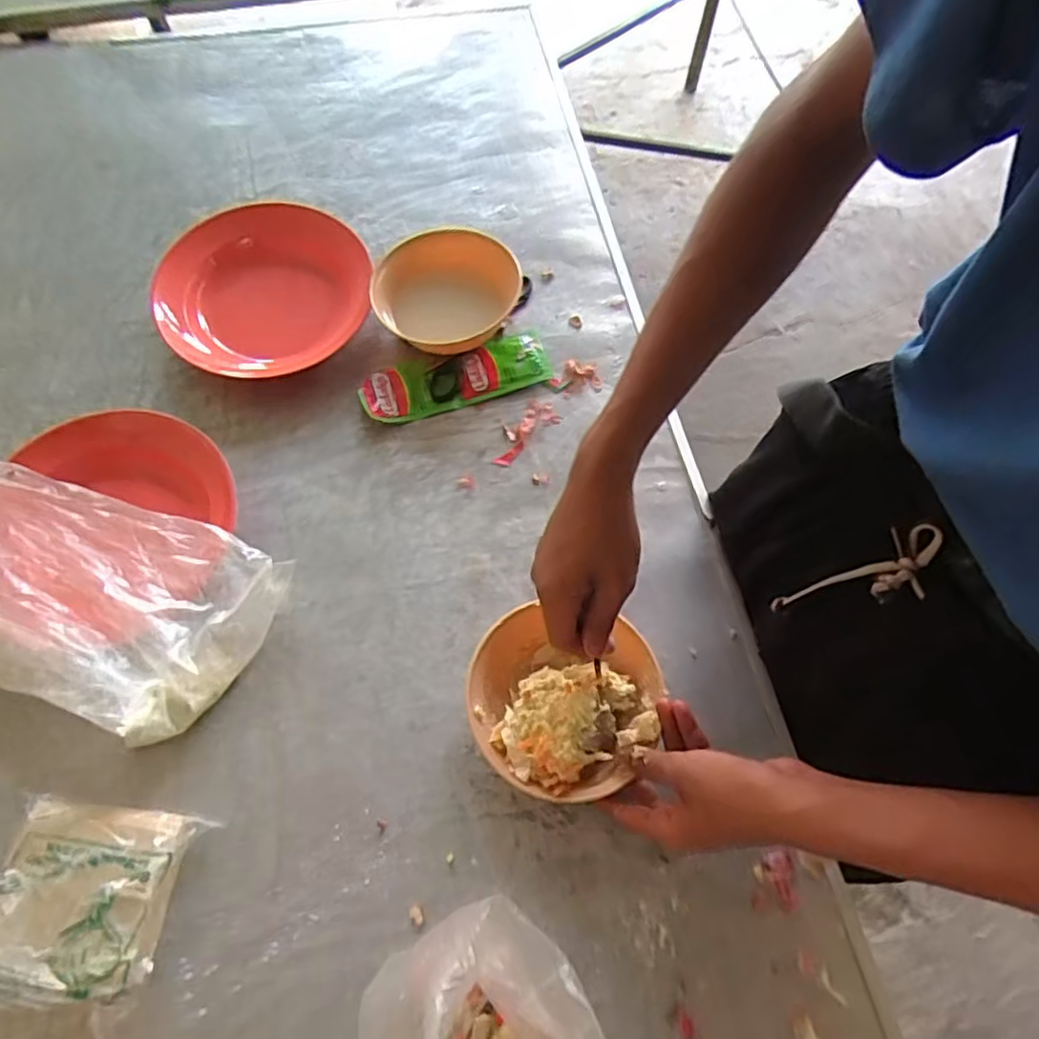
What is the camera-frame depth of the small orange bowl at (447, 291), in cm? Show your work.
Edge pixels: (370, 291), (522, 291)
True size across the line of sight ≈ 15.2 cm
Size in pixels = 522 - 370 = 152 px
Focal length ≈ 640 px
Distance from the camera = focal length · true size / size in pixels = 640 · 15.2 / 152 = 64.0 cm
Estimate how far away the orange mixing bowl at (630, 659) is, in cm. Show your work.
Edge pixels: (536, 601), (536, 799)
True size across the line of sight ≈ 15.0 cm
Size in pixels = 799 - 601 = 198 px
Distance from the camera = focal length · true size / size in pixels = 640 · 15.0 / 198 = 48.5 cm
